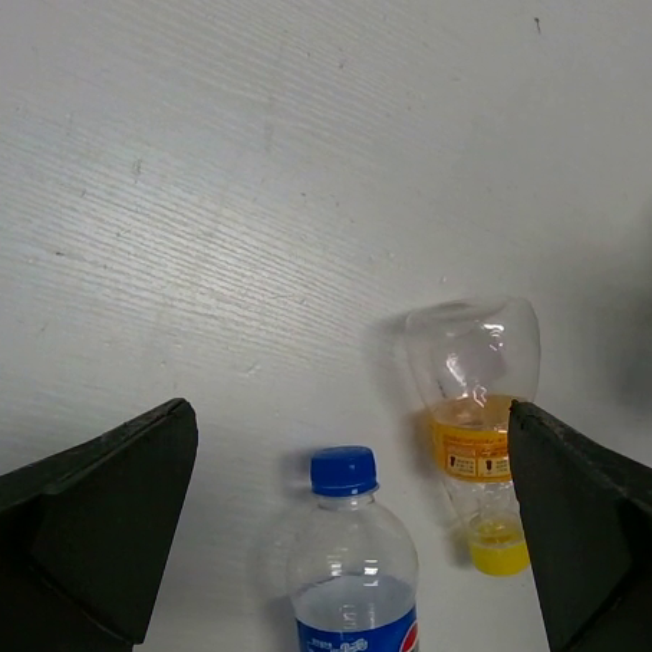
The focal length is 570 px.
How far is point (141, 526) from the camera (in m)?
0.12
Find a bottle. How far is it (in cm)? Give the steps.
Location: (354, 560)
Edges: (287, 571), (416, 566)
Size in the image = sqrt((416 - 287)**2 + (571 - 566)**2) = 129 px
Physical size ~ 5.9 cm
Distance from the camera = focal length * physical size / size in the image = 570 * 5.9 / 129 = 26.1 cm
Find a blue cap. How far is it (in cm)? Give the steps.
Location: (343, 470)
Edges: (310, 474), (374, 469)
Size in the image = sqrt((374 - 310)**2 + (474 - 469)**2) = 64 px
Physical size ~ 2.9 cm
Distance from the camera = focal length * physical size / size in the image = 570 * 2.9 / 64 = 25.8 cm
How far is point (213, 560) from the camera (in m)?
0.27
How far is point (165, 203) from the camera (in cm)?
26.0
